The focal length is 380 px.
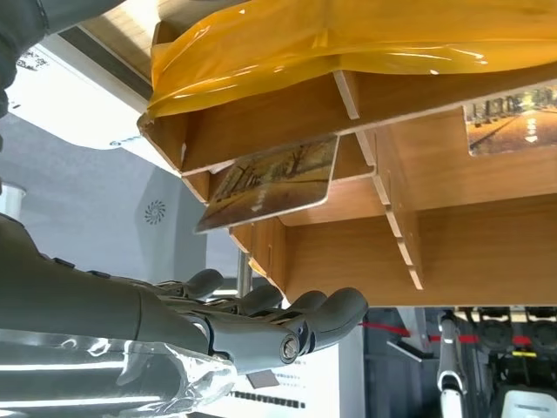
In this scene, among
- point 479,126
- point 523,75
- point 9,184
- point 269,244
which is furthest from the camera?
point 9,184

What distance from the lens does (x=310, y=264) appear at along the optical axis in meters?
0.282

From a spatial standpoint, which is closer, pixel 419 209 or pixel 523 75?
pixel 523 75

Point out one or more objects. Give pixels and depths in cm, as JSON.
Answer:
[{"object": "room key card", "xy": [271, 180], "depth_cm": 15.2}]

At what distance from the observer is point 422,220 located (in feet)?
0.847

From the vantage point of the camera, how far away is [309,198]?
0.421 feet

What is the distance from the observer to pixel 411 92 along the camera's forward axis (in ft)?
0.491

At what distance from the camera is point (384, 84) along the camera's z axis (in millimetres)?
156

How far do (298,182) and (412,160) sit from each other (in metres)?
0.117

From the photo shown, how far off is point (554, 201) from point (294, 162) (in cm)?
17.2

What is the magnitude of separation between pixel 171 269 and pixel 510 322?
1.510 m

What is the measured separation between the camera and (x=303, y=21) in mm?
150

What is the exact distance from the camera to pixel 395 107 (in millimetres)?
150

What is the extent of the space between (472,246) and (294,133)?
0.143m

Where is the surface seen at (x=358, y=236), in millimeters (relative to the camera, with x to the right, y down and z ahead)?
(56, 20, 272)

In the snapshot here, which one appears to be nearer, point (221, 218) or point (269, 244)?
point (221, 218)

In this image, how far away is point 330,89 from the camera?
17.1 centimetres

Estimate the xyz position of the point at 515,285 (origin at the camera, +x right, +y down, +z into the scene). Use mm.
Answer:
(134, 43, 222)
